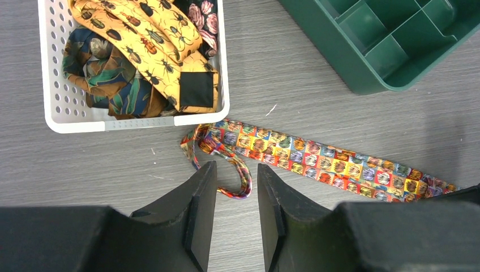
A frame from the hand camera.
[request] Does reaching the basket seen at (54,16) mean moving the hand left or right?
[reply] left
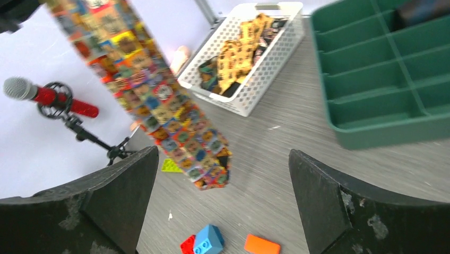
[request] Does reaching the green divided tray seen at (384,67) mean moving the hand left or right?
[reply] right
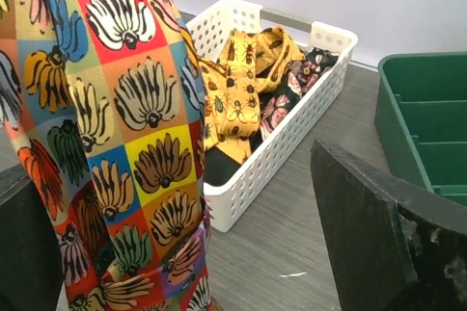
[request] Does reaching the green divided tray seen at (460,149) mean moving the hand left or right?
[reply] right
